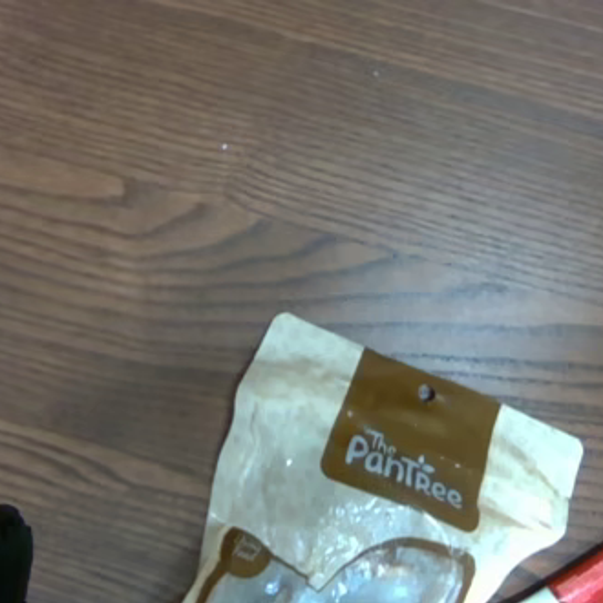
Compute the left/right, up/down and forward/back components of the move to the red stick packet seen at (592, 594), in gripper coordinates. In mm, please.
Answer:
right 117 mm, down 152 mm and forward 116 mm
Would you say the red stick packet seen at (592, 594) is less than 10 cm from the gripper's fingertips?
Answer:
no
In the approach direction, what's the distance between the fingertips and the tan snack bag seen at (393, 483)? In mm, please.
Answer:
~123 mm
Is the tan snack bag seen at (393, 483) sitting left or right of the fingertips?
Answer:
right
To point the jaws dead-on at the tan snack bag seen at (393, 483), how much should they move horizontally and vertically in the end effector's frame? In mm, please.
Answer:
right 24 mm and down 93 mm
